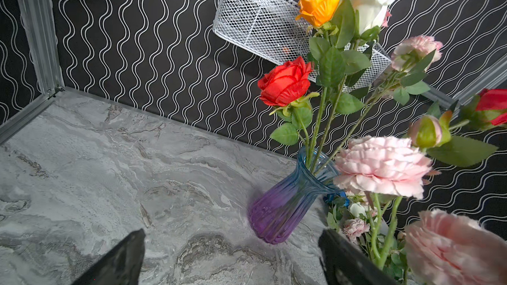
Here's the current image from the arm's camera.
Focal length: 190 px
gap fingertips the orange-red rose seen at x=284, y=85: 21.2 centimetres
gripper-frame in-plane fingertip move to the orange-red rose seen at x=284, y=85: right by 6.8 centimetres, up by 3.3 centimetres
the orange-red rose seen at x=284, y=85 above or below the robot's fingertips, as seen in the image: above
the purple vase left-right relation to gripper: right
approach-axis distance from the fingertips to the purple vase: 23.1 centimetres
